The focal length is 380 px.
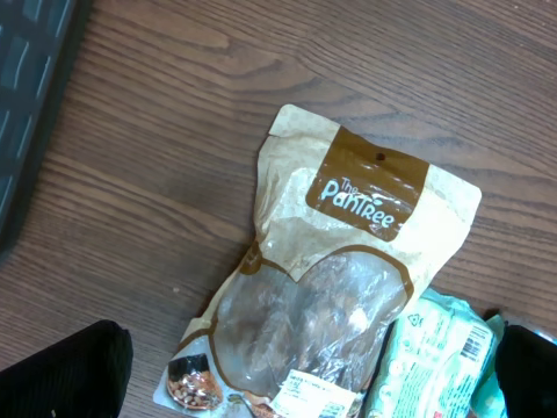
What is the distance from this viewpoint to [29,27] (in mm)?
206

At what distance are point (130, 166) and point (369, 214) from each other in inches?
6.75

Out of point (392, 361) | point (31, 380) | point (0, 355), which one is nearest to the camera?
point (31, 380)

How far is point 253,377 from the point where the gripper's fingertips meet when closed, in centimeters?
17.1

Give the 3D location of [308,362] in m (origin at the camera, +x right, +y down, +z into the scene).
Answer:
(0.020, 0.100, 0.245)

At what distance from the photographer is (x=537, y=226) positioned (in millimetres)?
278

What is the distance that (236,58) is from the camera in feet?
0.893

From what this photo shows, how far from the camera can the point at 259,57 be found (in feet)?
0.893

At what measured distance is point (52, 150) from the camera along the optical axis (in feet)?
0.907

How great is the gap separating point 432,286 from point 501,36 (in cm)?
19.7

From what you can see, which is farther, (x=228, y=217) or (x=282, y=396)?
(x=228, y=217)

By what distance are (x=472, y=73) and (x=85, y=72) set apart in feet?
0.921

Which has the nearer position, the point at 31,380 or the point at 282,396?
the point at 31,380

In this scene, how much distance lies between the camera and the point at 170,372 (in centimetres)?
25.8

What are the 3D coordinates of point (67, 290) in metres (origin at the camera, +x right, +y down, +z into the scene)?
(-0.151, 0.059, 0.282)

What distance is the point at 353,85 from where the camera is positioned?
0.895ft

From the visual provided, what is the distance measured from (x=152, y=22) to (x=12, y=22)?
0.098 m

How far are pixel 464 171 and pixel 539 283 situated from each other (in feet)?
0.359

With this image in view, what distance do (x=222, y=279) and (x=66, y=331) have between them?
4.66 inches

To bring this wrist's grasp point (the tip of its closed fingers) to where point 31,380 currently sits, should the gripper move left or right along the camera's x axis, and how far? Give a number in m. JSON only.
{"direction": "left", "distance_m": 0.050}

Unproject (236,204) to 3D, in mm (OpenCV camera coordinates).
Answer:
(-30, -3, 278)

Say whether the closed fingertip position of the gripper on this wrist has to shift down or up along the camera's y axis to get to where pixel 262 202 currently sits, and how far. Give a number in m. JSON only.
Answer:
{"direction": "up", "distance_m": 0.038}

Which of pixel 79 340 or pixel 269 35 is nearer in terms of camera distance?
pixel 79 340

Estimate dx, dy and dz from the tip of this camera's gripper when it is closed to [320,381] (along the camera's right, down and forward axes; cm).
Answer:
(2.1, 8.0, 15.2)

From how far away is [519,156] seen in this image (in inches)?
10.82

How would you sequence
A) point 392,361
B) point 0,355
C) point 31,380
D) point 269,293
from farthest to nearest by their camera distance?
1. point 0,355
2. point 392,361
3. point 269,293
4. point 31,380

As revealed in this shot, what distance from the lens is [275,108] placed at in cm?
27.4
